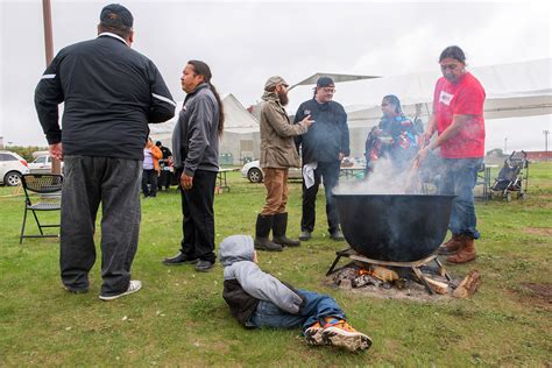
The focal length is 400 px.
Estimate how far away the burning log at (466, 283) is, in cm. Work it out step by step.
Opposite edges: (478, 271), (455, 297)
Real span ≈ 27.2 cm
Span in pixels = √((478 − 455)² + (297 − 271)²) = 35 px
Depth = focal length × real span ÷ span in pixels = 400 × 27.2 ÷ 35 = 310.9 cm
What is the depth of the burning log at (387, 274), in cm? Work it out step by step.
Opposite edges: (372, 269), (398, 279)
Real span ≈ 23.2 cm
Span in pixels = √((398 − 372)² + (279 − 269)²) = 28 px
Depth = focal length × real span ÷ span in pixels = 400 × 23.2 ÷ 28 = 331.4 cm
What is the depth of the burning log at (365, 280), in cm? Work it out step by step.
Opposite edges: (351, 283), (382, 282)
Real span ≈ 25.5 cm
Span in pixels = √((382 − 351)² + (283 − 282)²) = 31 px
Depth = focal length × real span ÷ span in pixels = 400 × 25.5 ÷ 31 = 329.0 cm
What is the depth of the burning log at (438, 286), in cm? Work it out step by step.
Opposite edges: (425, 281), (449, 289)
Real span ≈ 19.5 cm
Span in pixels = √((449 − 425)² + (289 − 281)²) = 25 px
Depth = focal length × real span ÷ span in pixels = 400 × 19.5 ÷ 25 = 312.0 cm
